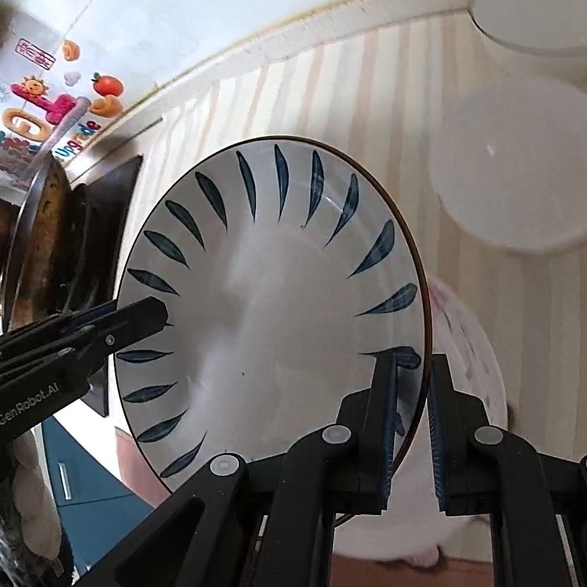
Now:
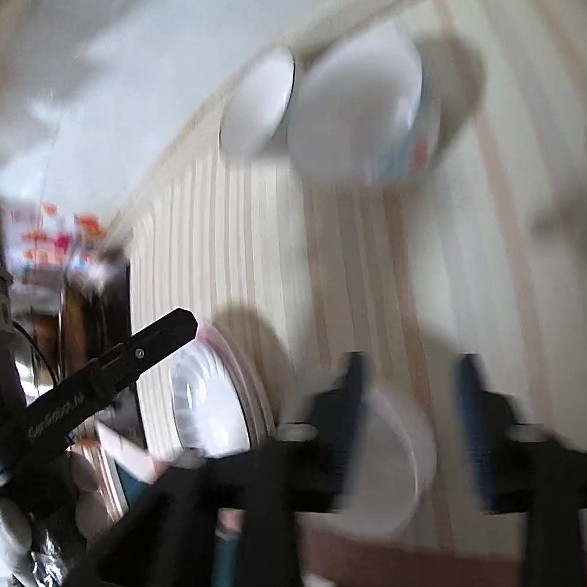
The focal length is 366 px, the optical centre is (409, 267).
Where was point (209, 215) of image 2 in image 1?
[350, 113]
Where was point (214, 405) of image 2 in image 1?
hidden
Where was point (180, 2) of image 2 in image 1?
out of view
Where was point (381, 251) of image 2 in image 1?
out of view
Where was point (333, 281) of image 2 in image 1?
out of view
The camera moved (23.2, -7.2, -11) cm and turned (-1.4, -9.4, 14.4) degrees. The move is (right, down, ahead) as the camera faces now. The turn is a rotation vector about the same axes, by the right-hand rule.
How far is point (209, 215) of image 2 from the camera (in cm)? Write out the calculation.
In image 1: (350, 113)
Lens distortion: too large to triangulate
Estimated depth ≈ 43.6 cm
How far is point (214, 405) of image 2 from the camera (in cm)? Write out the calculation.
In image 1: hidden, so can't triangulate
Estimated depth ≈ 36.8 cm
